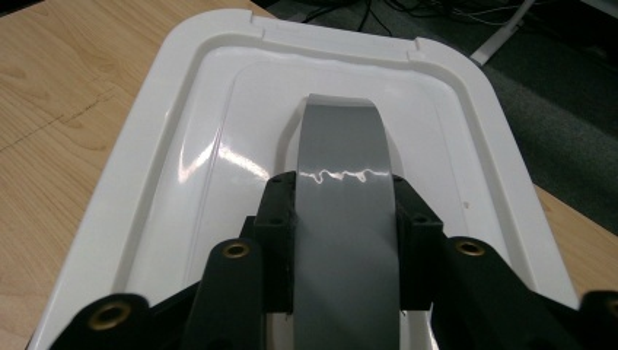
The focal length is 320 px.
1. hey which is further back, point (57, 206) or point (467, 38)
Point (467, 38).
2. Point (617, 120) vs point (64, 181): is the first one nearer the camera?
no
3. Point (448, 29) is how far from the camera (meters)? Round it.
1.5 metres, roughly.
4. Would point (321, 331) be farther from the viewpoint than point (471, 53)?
no
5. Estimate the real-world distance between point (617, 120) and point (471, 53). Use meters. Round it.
About 0.7 metres apart.
